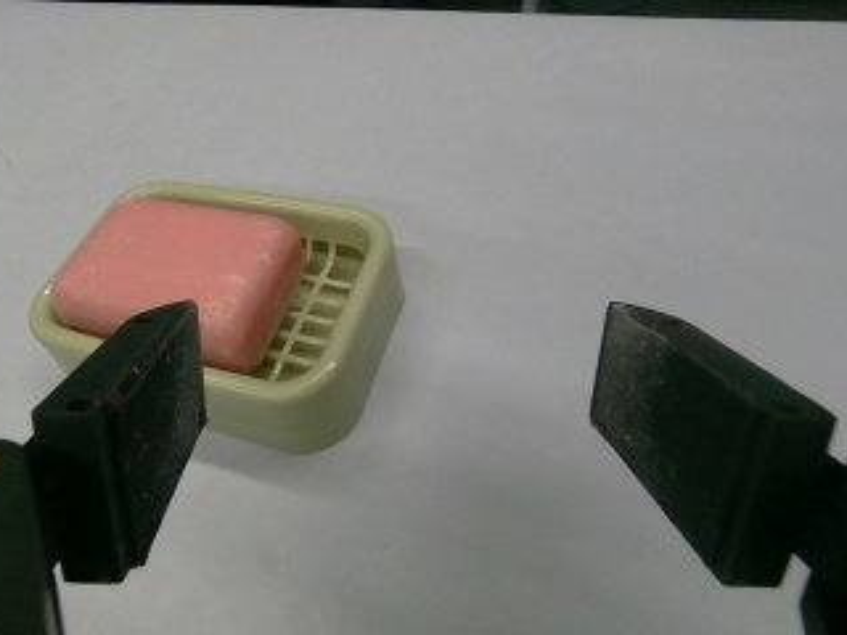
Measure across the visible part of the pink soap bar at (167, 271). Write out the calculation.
Physical size ≈ 7.6 cm
Edge pixels: (81, 248), (286, 303)
Apparent size = √((286 − 81)² + (303 − 248)²) = 212 px
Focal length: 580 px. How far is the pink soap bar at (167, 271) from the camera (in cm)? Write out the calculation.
Depth = focal length × physical size ÷ apparent size = 580 × 7.6 ÷ 212 = 20.8 cm
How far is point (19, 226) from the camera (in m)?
0.29
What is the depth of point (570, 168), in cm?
25.4
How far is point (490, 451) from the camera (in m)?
0.18
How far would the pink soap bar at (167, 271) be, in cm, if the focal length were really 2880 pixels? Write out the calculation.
Depth = focal length × physical size ÷ apparent size = 2880 × 7.6 ÷ 212 = 103.2 cm
